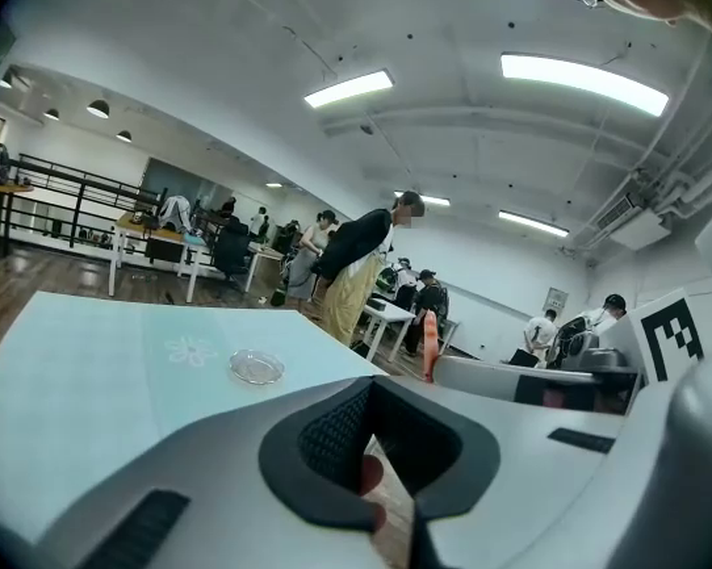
distance from camera to the spot at pixel 449,187? Measure in m. Leave out the unit.
3.60
Give the depth of the spot at pixel 256,112 relative to the camera. Measure in m. Leave out the unit.
2.29
The spot at pixel 212,326 closer than the spot at pixel 495,329?
Yes.
Say whether the spot at pixel 515,334 sits closer to the lens than the spot at pixel 417,249 does.
Yes.
What is the distance between the spot at pixel 449,187 and the spot at pixel 495,342, measured point to point? Measure in m. Leave out the unit.
3.45
Let me know whether the spot at pixel 495,342 is farther from the camera than 2.1 m.
Yes.
